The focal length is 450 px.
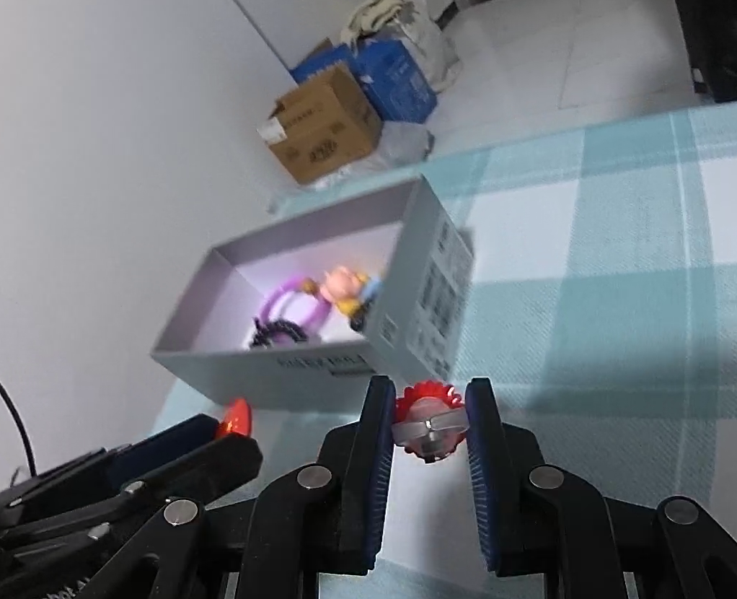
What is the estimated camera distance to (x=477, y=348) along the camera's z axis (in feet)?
0.67

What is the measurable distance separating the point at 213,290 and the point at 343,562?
26.9 centimetres

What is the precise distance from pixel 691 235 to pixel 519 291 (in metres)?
0.09

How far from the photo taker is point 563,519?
0.06 metres

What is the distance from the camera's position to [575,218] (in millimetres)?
215

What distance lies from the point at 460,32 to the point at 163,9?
4.712ft

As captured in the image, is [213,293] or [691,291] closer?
[691,291]

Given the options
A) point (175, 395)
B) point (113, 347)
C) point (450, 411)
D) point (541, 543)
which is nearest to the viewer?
point (541, 543)

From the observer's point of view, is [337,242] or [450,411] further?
[337,242]

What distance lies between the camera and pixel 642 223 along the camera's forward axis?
186 millimetres

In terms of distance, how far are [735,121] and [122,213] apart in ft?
3.58

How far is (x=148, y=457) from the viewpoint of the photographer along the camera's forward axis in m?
0.17

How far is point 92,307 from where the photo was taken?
87.2 cm

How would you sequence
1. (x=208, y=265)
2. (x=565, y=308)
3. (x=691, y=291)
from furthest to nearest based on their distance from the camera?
(x=208, y=265)
(x=565, y=308)
(x=691, y=291)

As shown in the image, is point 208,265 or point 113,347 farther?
point 113,347

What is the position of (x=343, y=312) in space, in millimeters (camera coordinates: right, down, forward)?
(-15, 8, 269)

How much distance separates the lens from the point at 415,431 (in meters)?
0.11

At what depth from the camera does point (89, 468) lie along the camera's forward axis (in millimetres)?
161

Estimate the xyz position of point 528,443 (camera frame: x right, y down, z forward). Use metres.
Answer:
(0.034, 0.032, 0.088)

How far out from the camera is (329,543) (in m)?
0.07

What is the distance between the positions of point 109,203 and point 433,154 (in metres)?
0.87

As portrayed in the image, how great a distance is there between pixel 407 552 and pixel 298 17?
156.1 centimetres

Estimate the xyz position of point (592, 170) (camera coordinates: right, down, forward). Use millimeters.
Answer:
(130, -75, 229)
